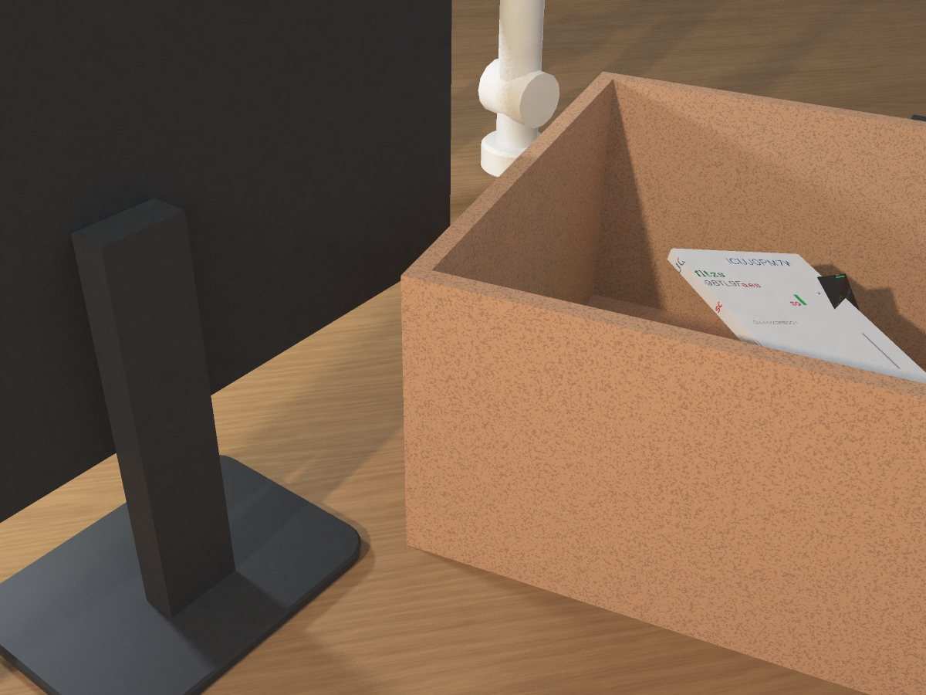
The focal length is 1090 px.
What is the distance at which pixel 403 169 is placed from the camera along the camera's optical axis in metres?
0.783

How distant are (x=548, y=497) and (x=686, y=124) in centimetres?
40.2

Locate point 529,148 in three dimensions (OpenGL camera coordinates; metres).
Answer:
(0.050, 0.149, -0.821)

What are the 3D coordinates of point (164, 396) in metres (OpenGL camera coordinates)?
(-0.172, -0.028, -0.632)

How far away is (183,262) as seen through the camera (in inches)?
23.89

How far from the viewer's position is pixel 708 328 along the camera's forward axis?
1.020m

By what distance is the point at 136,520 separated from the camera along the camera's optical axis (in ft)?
2.213

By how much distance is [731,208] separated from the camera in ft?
3.171

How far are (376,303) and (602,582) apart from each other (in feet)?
1.403

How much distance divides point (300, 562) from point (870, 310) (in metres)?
0.545

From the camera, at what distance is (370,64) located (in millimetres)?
715

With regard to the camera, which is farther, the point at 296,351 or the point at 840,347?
the point at 296,351

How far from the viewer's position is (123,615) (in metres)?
0.708

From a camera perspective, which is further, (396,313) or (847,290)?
(396,313)

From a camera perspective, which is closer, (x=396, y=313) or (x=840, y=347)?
(x=840, y=347)

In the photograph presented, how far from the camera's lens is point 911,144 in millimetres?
876

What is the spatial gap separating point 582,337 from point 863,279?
430 millimetres

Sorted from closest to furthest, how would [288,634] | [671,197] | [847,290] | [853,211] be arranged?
1. [288,634]
2. [847,290]
3. [853,211]
4. [671,197]

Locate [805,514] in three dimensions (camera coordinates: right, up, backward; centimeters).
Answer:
(19.6, -9.6, -62.7)

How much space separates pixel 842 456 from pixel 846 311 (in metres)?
0.235

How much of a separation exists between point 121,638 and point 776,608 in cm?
40.9

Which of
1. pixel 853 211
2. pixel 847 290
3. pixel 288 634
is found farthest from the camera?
pixel 853 211

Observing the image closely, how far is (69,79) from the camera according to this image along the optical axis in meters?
0.540
